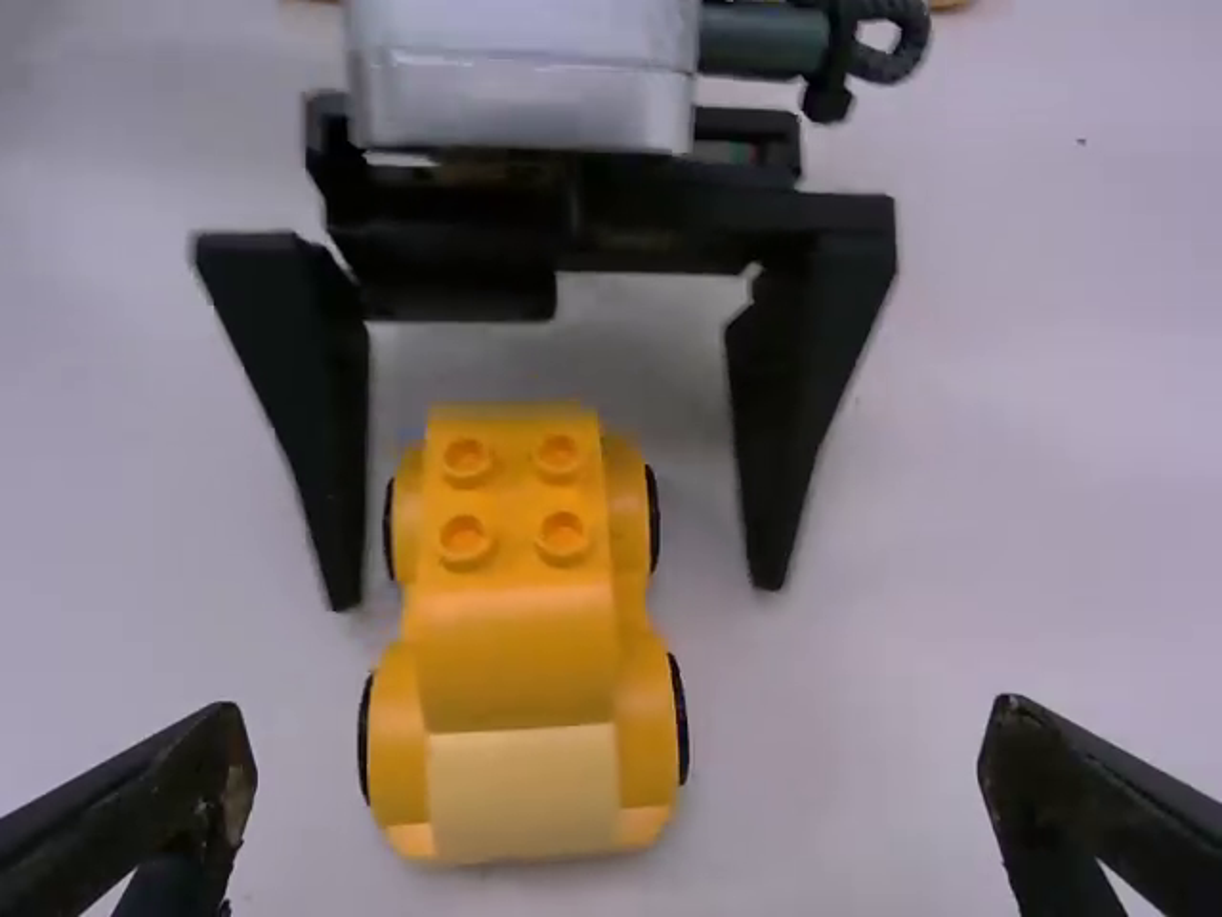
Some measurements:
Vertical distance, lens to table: 166 millimetres
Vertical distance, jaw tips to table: 69 millimetres
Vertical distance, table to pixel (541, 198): 76 millimetres
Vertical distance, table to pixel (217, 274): 74 millimetres
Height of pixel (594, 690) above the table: 46 millimetres
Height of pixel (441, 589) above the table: 58 millimetres
